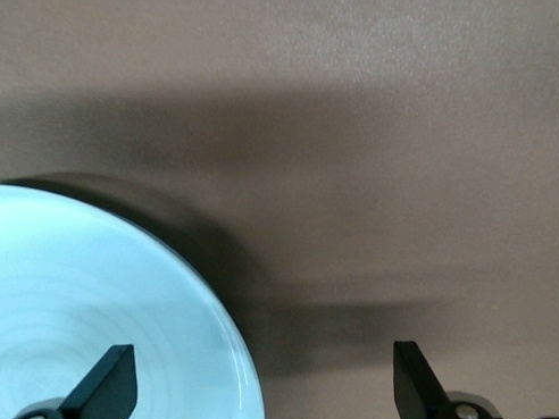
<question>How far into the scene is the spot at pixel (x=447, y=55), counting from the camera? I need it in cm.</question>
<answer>14.9</answer>
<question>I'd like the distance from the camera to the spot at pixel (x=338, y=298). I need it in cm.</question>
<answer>17.6</answer>
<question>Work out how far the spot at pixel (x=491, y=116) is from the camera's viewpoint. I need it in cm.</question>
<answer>15.4</answer>
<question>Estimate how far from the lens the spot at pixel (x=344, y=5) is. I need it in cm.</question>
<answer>14.7</answer>
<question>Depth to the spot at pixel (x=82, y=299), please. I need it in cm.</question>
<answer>17.9</answer>
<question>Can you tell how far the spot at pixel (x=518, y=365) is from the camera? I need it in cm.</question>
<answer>18.0</answer>
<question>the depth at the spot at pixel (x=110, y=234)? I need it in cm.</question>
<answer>16.9</answer>
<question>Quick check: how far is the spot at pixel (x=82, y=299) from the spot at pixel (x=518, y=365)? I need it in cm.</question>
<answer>18.0</answer>
